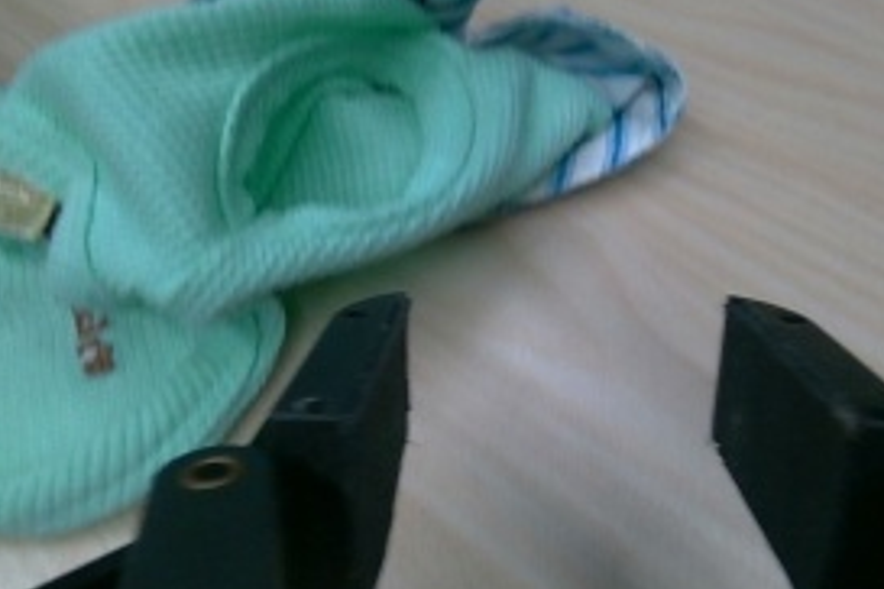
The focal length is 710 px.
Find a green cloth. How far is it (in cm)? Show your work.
Position in the image: (263, 134)
Opposite edges: (139, 15), (242, 410)
Span in the image = √((242 - 139)² + (410 - 15)²) = 408 px
Actual span ≈ 8.9 cm
Distance from the camera = focal length · actual span / span in the image = 710 · 8.9 / 408 = 15.5 cm
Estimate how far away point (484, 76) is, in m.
0.174
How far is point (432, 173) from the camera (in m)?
0.170
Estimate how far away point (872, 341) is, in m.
0.165
